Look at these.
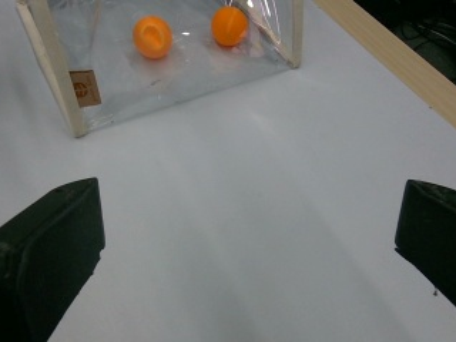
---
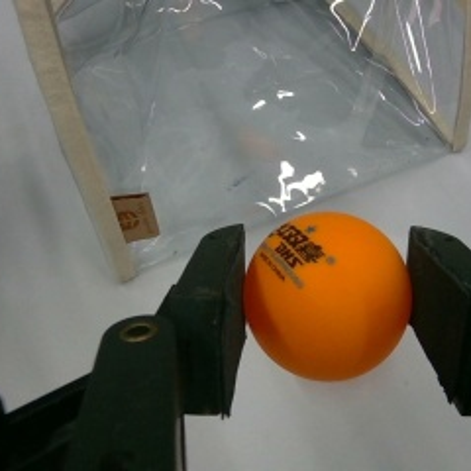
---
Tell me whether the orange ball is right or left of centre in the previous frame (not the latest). left
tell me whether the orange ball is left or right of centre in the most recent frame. right
